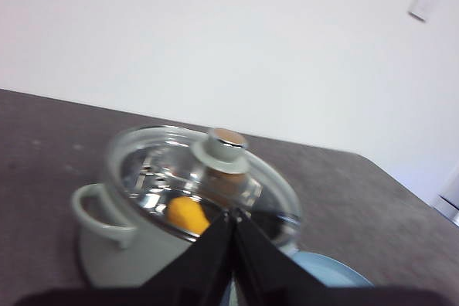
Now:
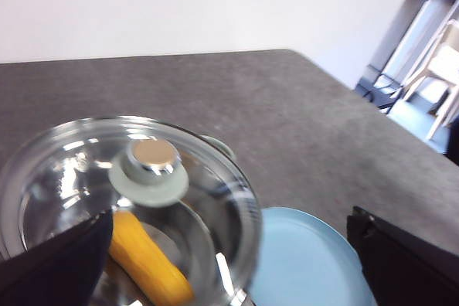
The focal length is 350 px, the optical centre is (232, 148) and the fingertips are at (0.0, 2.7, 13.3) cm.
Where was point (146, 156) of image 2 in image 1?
[223, 135]
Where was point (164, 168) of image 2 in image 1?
[235, 145]
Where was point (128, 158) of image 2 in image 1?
[208, 139]
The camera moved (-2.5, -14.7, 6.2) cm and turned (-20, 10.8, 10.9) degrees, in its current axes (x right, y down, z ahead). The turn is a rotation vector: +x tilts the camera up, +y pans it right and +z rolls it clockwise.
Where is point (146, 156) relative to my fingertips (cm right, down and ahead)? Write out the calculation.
Match in image 1: (223, 135)
Lens distortion: small
Corrected for the turn = (223, 135) rotated by (20, -10.8, -10.9) degrees = (137, 13)
Shift in y = 13 − 156 = -143 px
Pixels from centre = 13 − 148 = -135 px
Depth = (focal length × move down − pixels from centre × move ahead) / shift = (350 × (-14.7) − (-135) × 6.2) / (-143) = (-5145 − (-837)) / (-143) = -4308 / (-143) = 30.1 cm
Right of the camera = (x − centre x) × depth / focal length = (146 − 232) × 30.1 / 350 = -7.4 cm
Down from the camera = (y − centre y) × depth / focal length = (156 − 148) × 30.1 / 350 = 0.7 cm
Offset = (right, down, depth) − fingertips = (-7.4, 0.7, 30.1) − (0.0, 2.7, 13.3) = (-7.4, -2.0, 16.8) cm
Would the fingertips close on that exact spot? no
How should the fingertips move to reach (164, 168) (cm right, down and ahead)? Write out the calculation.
Match in image 1: (235, 145)
Lens distortion: small
Corrected for the turn = (235, 145) rotated by (20, -10.8, -10.9) degrees = (153, 23)
Shift in y = 23 − 168 = -145 px
Pixels from centre = 23 − 148 = -125 px
Depth = (focal length × move down − pixels from centre × move ahead) / shift = (350 × (-14.7) − (-125) × 6.2) / (-145) = (-5145 − (-775)) / (-145) = -4370 / (-145) = 30.1 cm
Right of the camera = (x − centre x) × depth / focal length = (164 − 232) × 30.1 / 350 = -5.8 cm
Down from the camera = (y − centre y) × depth / focal length = (168 − 148) × 30.1 / 350 = 1.7 cm
Offset = (right, down, depth) − fingertips = (-5.8, 1.7, 30.1) − (0.0, 2.7, 13.3) = (-5.8, -1.0, 16.8) cm
Would the fingertips close on that exact spot? no
